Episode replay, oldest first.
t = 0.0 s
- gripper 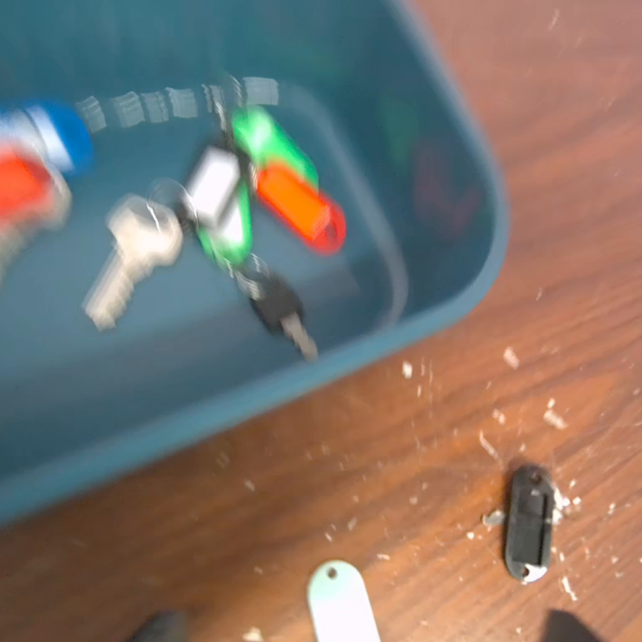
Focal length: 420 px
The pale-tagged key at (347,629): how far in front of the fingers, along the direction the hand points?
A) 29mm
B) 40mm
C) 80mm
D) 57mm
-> B
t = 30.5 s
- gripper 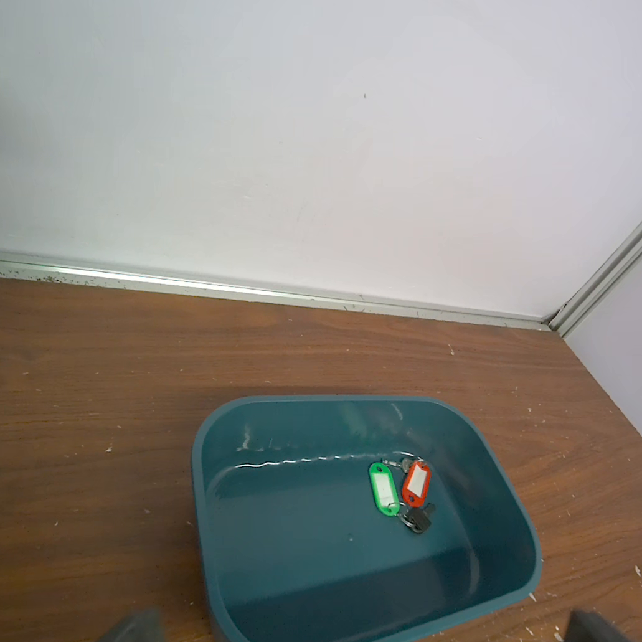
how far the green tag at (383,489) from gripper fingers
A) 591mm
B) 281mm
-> B
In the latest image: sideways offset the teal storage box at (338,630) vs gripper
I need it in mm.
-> 10mm left
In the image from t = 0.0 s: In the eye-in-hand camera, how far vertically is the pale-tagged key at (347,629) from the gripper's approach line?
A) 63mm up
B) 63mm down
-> B
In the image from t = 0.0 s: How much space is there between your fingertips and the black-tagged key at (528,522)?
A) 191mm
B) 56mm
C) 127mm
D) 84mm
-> C
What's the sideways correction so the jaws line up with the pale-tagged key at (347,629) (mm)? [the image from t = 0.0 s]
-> 2mm left
